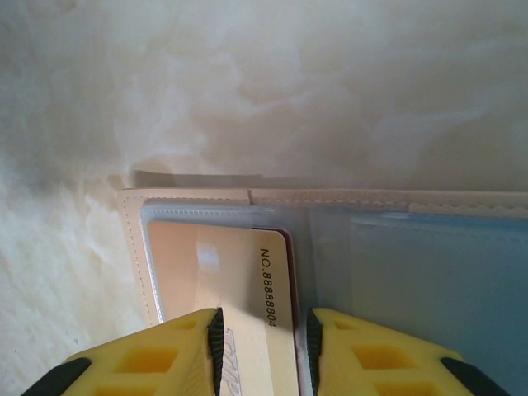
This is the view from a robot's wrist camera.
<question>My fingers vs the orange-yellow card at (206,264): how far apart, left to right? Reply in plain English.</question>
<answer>Maybe 0.8 in to the left.</answer>
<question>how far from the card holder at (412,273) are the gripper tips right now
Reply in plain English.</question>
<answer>About 1.7 in.</answer>
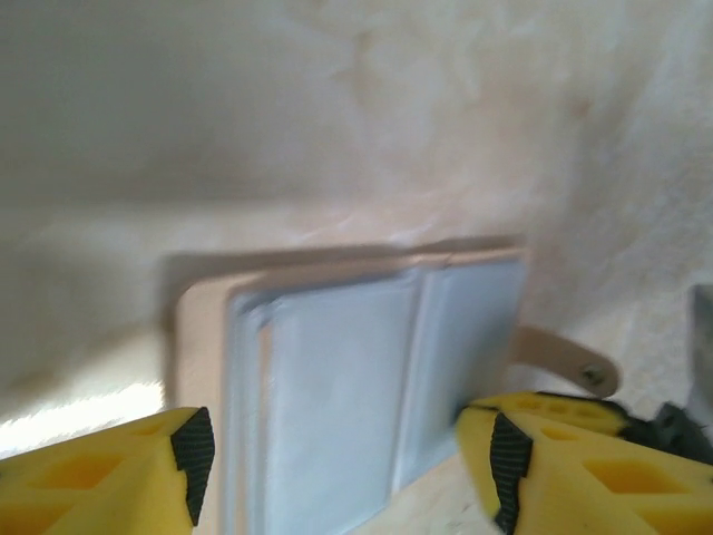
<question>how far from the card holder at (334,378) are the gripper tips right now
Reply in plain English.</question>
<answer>About 2.4 in.</answer>
